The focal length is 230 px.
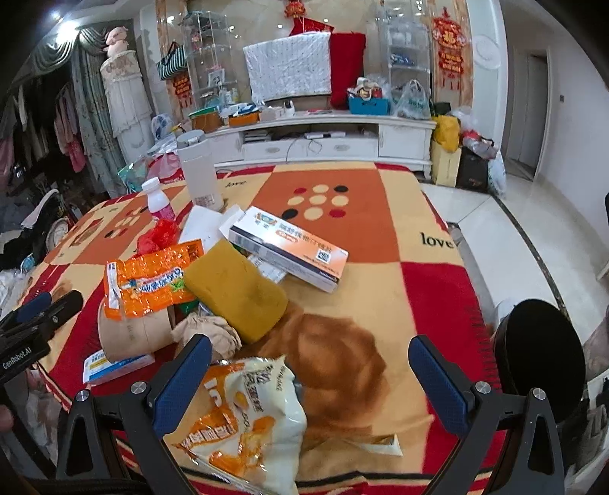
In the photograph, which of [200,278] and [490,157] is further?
[490,157]

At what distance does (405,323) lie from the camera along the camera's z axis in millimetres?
227

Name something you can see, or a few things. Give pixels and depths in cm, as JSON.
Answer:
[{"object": "snack bag", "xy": [247, 415], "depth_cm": 14.7}]

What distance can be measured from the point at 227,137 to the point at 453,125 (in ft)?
5.624

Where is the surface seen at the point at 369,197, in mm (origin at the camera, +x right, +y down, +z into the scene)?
(120, -137, 417)

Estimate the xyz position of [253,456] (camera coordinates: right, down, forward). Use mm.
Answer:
(-31, 111, 106)

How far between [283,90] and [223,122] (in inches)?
22.49

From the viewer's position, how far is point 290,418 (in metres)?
0.117

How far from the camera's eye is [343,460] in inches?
5.46

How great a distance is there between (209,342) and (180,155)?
1.270 ft

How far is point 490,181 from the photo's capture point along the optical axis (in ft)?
4.459

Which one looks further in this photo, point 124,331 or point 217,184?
point 217,184

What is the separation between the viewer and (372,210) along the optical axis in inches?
15.01

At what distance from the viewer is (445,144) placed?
1.277 metres

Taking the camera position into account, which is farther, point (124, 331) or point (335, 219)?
point (335, 219)

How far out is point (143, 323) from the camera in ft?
0.626

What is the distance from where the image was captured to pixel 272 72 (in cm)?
142.9

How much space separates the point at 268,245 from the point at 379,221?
189mm
